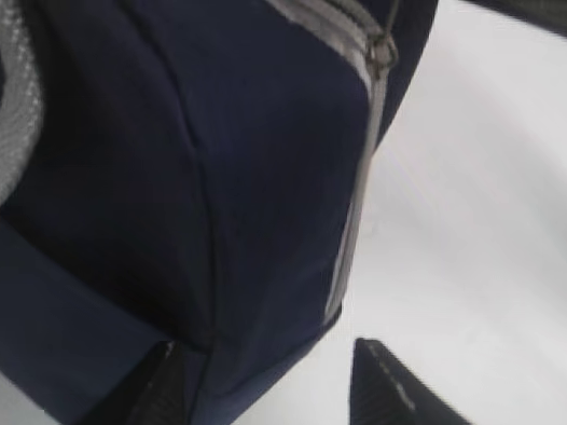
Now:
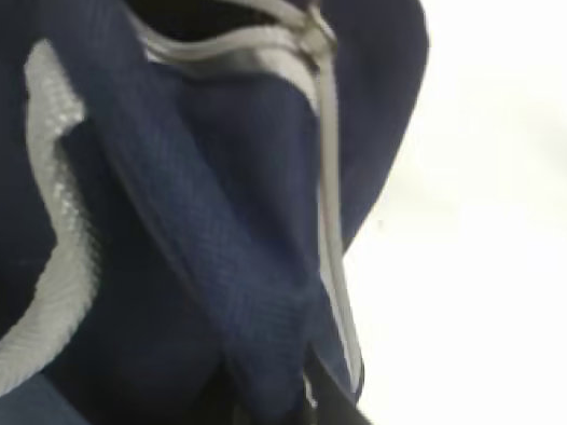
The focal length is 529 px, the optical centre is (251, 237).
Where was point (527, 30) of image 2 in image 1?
[546, 107]
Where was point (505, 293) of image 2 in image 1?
[474, 340]
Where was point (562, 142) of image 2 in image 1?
[555, 216]
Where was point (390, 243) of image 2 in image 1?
[380, 270]
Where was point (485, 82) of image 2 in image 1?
[498, 145]
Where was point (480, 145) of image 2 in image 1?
[480, 201]
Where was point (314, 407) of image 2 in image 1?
on the gripper
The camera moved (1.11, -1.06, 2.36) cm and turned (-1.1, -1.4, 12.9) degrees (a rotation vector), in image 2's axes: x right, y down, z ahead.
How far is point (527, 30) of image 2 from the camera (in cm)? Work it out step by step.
Match in image 1: (546, 107)
Lens distortion: small
With the camera's turn undone = (546, 107) rotated by (1.1, 1.4, -12.9) degrees = (526, 29)
Disparity in x = 526 − 527 = -1 px, too small to triangulate
Depth ≈ 48.6 cm
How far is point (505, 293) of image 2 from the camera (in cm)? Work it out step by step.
Match in image 1: (474, 340)
Lens distortion: small
With the camera's turn undone = (474, 340) rotated by (1.1, 1.4, -12.9) degrees = (505, 276)
Disparity in y = 276 − 293 = -17 px
Pixels from centre = 276 − 237 = 39 px
Depth = (focal length × move down − pixels from centre × move ahead) / disparity = (529 × (-1.06) − 39 × 2.36) / (-17) = (-560.74 − 92.04) / (-17) = -652.78 / (-17) = 38.4 cm
